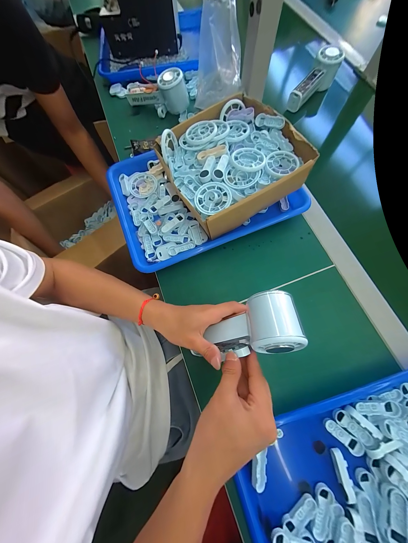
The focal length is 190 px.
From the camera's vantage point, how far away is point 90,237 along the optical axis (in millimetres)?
666

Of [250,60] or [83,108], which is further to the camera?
[83,108]

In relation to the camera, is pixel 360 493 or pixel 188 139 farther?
pixel 188 139

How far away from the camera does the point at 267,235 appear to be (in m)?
0.357

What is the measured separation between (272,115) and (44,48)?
2.176 ft

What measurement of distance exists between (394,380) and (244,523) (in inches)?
11.04

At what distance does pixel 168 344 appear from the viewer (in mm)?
376

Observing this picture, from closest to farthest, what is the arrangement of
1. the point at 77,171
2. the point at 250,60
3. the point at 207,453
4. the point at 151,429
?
the point at 207,453 < the point at 151,429 < the point at 250,60 < the point at 77,171

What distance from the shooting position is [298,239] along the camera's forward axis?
0.353 meters

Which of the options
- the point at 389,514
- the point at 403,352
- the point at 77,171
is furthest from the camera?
the point at 77,171

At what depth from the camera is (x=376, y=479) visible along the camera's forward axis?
0.236 metres

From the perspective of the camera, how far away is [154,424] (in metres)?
0.333

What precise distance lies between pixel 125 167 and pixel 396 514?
2.109 feet

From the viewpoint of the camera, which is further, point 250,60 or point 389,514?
point 250,60

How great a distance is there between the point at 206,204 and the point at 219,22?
0.325 metres

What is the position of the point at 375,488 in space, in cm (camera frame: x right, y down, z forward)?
(20.8, 26.2, 23.2)

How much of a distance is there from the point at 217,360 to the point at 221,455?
3.27 inches

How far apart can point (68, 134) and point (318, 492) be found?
984mm

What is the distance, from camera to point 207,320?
25.1 cm

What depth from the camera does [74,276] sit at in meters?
0.288

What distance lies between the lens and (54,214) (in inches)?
29.40

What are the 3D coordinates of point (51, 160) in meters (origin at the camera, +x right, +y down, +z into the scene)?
(-0.818, -0.596, 1.028)

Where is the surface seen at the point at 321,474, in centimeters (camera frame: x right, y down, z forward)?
(15.1, 26.0, 24.6)
